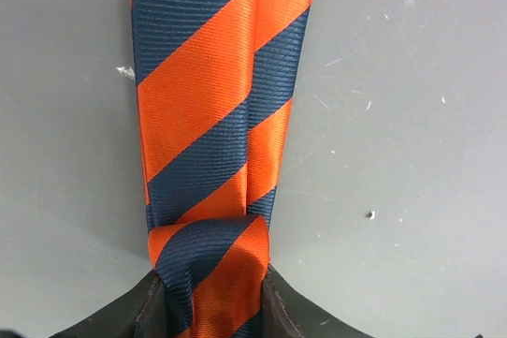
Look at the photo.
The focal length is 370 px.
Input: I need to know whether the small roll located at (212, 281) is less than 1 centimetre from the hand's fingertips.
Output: No.
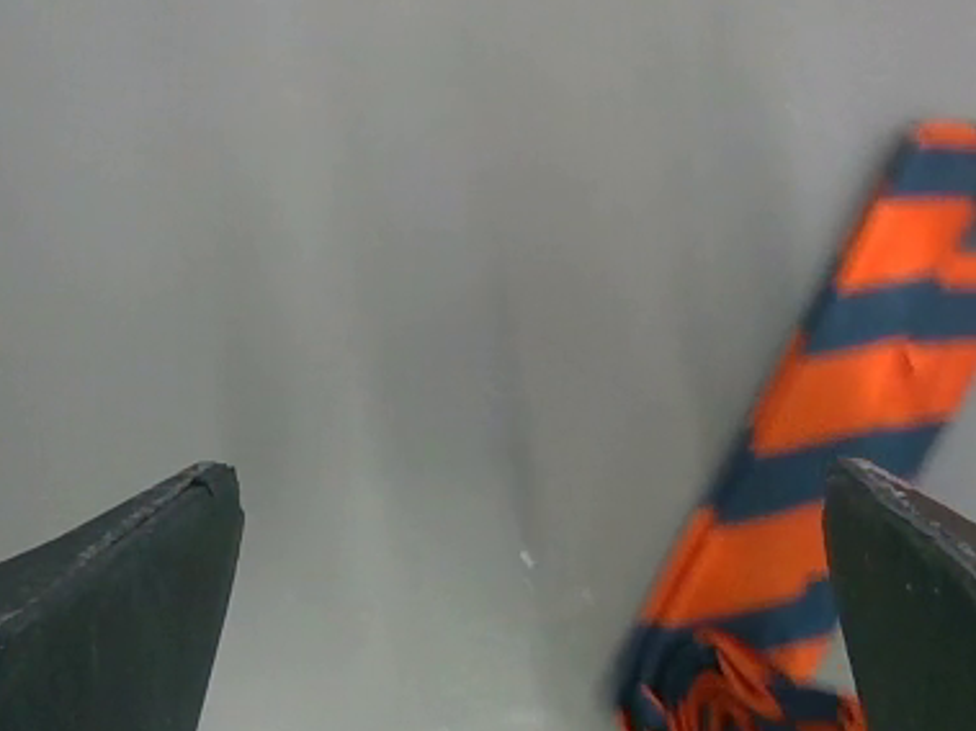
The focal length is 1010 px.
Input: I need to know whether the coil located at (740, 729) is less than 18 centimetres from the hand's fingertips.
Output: Yes.
